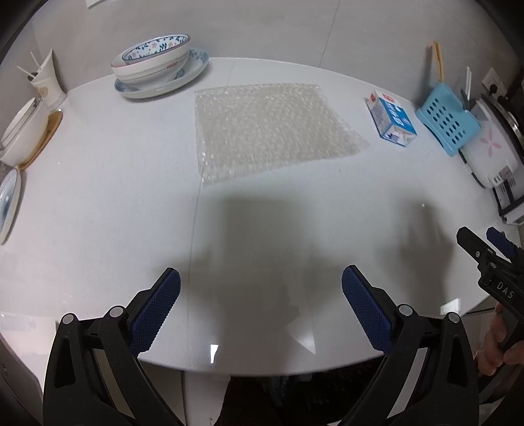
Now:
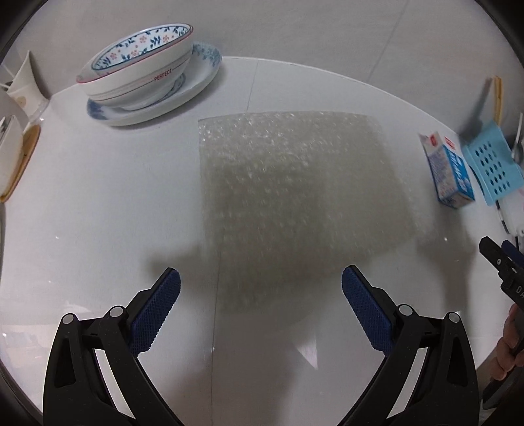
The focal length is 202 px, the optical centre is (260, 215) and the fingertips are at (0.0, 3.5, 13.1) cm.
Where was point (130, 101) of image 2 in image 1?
[144, 83]
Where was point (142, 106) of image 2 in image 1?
[151, 88]
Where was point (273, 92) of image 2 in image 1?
[245, 76]
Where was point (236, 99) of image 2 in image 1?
[219, 82]
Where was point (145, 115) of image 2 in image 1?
[154, 92]
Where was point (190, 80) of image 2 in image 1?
[187, 72]
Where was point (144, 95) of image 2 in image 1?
[154, 80]
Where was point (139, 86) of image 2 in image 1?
[152, 73]
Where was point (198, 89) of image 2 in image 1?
[193, 76]
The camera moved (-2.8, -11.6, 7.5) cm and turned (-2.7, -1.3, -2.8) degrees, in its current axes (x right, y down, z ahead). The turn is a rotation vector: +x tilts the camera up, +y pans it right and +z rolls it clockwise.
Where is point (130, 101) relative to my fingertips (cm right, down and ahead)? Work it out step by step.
Match in image 1: (144, 83)
Lens distortion: too large to triangulate
Depth by eye ≈ 16.0 cm
Right of the camera ≈ -14.2 cm
Down from the camera ≈ -12.5 cm
From the fingertips = (right, down, depth) − fingertips = (-14.2, -12.5, 16.0) − (0.0, 3.5, 13.1) = (-14.2, -16.0, 2.9) cm
If I closed now, would that point be between the fingertips? no
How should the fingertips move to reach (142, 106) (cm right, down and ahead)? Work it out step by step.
Match in image 1: (151, 88)
Lens distortion: too large to triangulate
Depth by eye ≈ 19.3 cm
Right of the camera ≈ -14.7 cm
Down from the camera ≈ -13.5 cm
From the fingertips = (right, down, depth) − fingertips = (-14.7, -13.5, 19.3) − (0.0, 3.5, 13.1) = (-14.7, -17.0, 6.2) cm
If I closed now, would that point be between the fingertips? no
